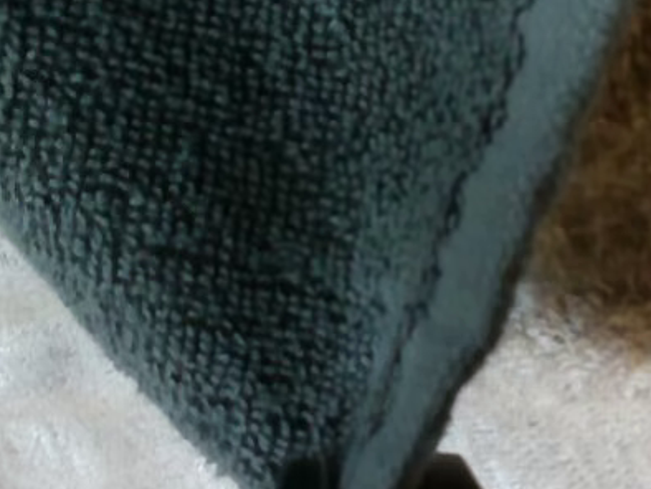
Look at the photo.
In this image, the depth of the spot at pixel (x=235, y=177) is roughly 5 inches.
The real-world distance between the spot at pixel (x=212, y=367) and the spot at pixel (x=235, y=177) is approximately 1 inch.
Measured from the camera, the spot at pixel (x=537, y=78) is 5 inches away.
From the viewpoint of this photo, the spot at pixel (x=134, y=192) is 5 inches away.
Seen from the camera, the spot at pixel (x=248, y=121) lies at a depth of 5 inches.
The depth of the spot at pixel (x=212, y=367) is 5 inches.
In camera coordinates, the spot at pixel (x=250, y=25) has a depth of 5 inches.
